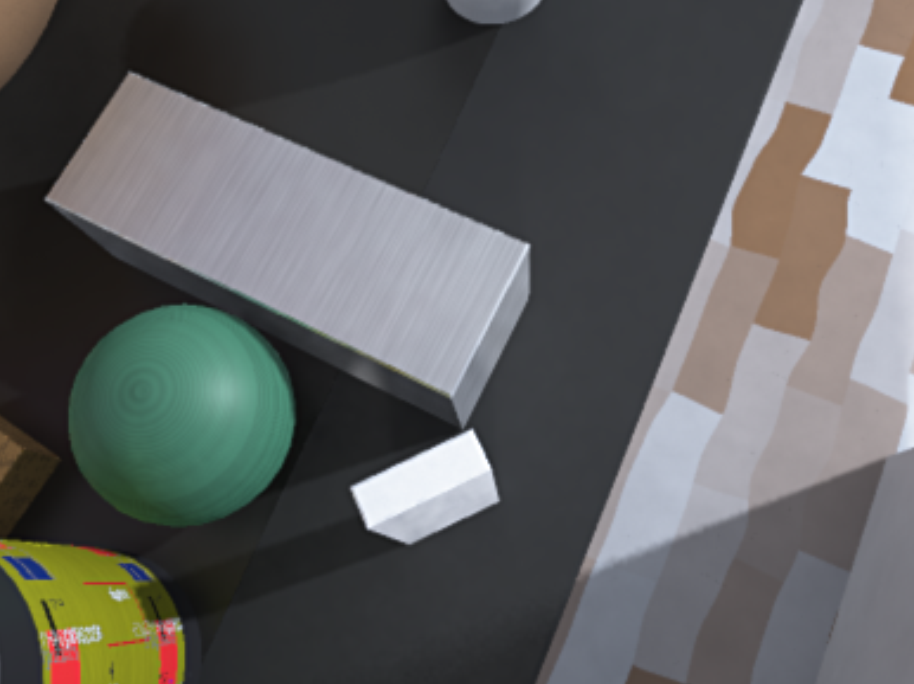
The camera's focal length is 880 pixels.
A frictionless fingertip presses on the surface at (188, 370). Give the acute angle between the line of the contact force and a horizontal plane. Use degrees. 67 deg
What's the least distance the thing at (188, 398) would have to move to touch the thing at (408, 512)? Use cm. 3.4 centimetres
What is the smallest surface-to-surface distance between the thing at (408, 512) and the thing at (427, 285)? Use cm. 1.5 centimetres
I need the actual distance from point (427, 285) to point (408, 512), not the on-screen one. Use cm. 7.0 centimetres
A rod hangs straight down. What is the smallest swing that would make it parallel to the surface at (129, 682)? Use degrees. 0 deg
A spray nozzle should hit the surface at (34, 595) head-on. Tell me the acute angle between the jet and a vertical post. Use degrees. 90 deg
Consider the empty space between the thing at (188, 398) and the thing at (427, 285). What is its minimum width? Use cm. 0.4 centimetres
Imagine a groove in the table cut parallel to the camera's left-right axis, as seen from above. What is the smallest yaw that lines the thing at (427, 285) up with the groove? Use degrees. 27 deg
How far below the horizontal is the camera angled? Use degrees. 74 deg
